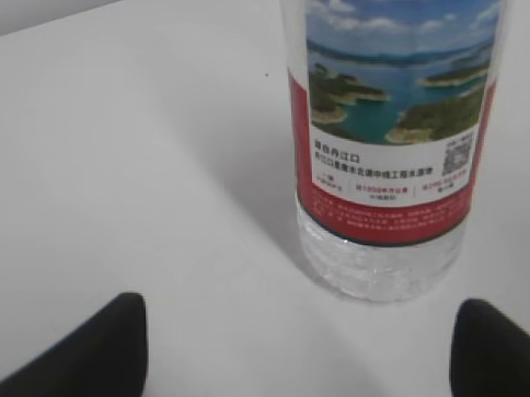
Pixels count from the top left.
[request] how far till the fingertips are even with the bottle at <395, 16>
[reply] 2.6cm
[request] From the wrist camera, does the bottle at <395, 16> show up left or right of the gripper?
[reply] right
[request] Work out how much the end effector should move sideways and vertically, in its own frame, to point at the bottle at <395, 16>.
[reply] 2.0cm right and 6.3cm up
